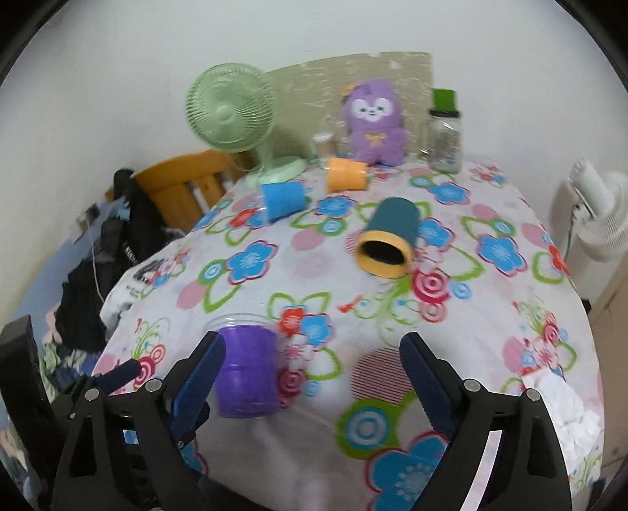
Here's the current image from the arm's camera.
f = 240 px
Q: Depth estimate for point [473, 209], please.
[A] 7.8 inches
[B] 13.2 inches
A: B
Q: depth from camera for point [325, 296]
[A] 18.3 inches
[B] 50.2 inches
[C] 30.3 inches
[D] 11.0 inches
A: D
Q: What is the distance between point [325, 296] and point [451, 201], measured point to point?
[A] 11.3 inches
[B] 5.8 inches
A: A
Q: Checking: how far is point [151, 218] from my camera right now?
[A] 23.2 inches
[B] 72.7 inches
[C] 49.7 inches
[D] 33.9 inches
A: D
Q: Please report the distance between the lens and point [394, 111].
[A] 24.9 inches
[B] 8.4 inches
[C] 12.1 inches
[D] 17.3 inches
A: D
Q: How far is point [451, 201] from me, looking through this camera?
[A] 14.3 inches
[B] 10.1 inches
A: A
